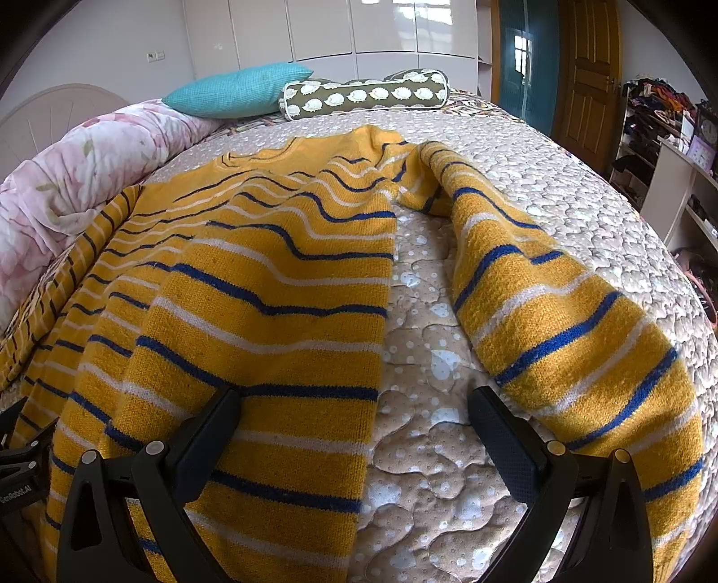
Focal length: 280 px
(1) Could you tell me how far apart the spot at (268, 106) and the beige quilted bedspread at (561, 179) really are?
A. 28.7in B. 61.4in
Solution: A.
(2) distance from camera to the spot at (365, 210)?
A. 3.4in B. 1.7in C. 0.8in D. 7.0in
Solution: D.
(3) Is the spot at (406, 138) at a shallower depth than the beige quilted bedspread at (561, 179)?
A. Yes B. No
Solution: B.
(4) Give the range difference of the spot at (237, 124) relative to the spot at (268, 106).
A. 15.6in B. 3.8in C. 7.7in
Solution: B.
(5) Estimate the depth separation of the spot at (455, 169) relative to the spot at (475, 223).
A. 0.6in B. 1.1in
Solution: B.
